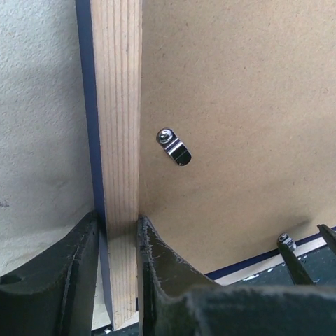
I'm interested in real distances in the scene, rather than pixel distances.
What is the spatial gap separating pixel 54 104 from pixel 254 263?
205mm

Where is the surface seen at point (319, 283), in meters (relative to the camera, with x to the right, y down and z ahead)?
(0.181, 0.138, 0.379)

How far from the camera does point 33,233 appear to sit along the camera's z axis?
0.135 metres

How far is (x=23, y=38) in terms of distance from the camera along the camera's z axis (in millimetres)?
89

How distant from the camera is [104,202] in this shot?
0.399ft

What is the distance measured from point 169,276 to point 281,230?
0.177 meters

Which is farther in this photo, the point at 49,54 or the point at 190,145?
the point at 190,145

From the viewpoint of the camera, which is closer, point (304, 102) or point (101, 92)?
point (101, 92)

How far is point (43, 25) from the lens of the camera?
89 millimetres

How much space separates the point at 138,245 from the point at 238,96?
81mm

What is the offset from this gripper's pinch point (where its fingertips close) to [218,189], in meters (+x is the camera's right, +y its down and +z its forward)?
(0.052, -0.014, 0.022)

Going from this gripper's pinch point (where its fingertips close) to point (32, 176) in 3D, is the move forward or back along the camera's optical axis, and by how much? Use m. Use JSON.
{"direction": "back", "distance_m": 0.028}

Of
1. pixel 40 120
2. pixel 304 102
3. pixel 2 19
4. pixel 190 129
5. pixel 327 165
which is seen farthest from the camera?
pixel 327 165

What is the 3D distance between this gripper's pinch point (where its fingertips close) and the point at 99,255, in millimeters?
29

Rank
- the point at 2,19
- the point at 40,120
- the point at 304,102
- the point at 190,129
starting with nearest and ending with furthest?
1. the point at 2,19
2. the point at 40,120
3. the point at 190,129
4. the point at 304,102

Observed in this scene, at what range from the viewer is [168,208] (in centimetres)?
15.9

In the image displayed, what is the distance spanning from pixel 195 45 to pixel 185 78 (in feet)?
0.041

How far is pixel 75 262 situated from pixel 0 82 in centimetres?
6.3

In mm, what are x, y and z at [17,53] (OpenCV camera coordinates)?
(-48, -36, 90)

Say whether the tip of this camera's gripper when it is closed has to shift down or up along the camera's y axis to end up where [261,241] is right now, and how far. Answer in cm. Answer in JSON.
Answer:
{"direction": "down", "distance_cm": 2.9}

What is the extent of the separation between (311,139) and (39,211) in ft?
0.496

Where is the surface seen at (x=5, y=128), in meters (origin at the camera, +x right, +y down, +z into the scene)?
(-0.058, -0.014, 0.102)

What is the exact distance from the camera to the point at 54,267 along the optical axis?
0.257 ft

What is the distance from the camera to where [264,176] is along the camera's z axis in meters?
0.180

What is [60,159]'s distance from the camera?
12.0cm

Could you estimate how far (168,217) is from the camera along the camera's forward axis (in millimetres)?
163
